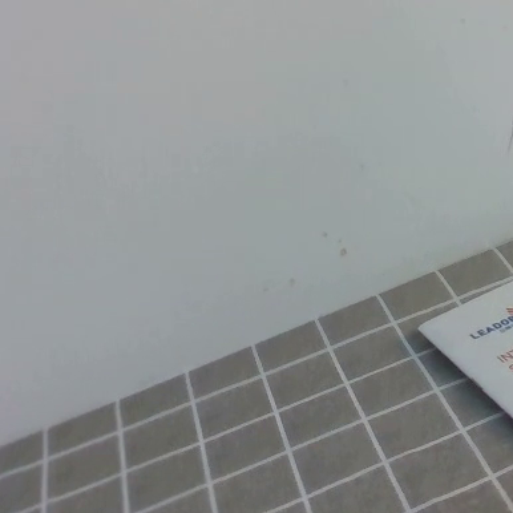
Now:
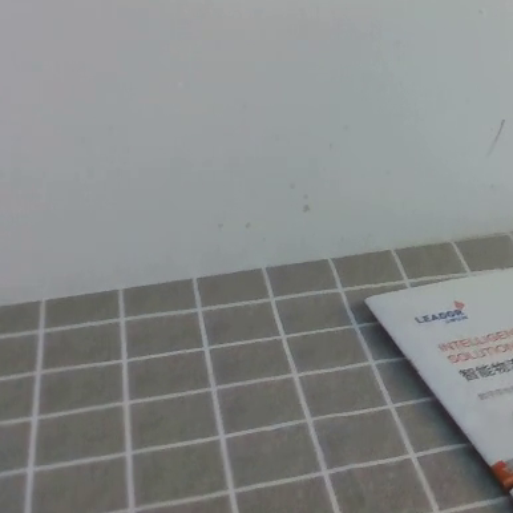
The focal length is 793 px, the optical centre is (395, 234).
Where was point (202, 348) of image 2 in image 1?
[272, 413]
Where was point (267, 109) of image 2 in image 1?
[277, 169]
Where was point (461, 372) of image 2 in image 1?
out of view
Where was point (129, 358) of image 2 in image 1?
[205, 438]
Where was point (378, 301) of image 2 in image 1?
[431, 325]
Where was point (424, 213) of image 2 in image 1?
[458, 226]
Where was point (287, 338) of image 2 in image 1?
[351, 384]
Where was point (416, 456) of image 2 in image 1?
[495, 476]
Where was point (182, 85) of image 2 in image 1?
[191, 168]
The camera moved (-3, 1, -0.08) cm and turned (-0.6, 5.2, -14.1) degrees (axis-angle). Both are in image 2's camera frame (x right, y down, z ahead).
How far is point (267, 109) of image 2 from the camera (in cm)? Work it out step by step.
Match in image 1: (277, 169)
Lens distortion: small
Corrected for the turn = (277, 169) rotated by (0.6, -5.2, 14.1) degrees = (224, 123)
Disparity in x = 224 - 267 = -43 px
Pixels from centre = 224 - 395 = -171 px
Depth = (focal length * move right - pixels from centre * move ahead) / disparity = (793 * (-3) - (-171) * (-0.08)) / (-43) = (-2379 - 13.68) / (-43) = -2392.68 / (-43) = 55.6 cm
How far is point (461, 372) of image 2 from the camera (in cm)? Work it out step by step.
Match in image 1: out of view, so can't triangulate
Depth by eye ≈ 50.4 cm
